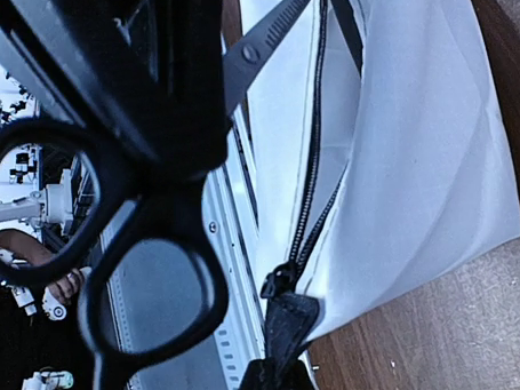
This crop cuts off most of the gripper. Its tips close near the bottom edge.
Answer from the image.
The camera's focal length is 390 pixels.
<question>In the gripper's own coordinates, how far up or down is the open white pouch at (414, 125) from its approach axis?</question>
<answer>Shift 6.0 cm up.</answer>
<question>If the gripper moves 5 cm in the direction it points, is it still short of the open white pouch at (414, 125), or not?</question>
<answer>no</answer>
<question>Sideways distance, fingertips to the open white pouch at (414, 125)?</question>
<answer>Close to 3.3 cm right.</answer>
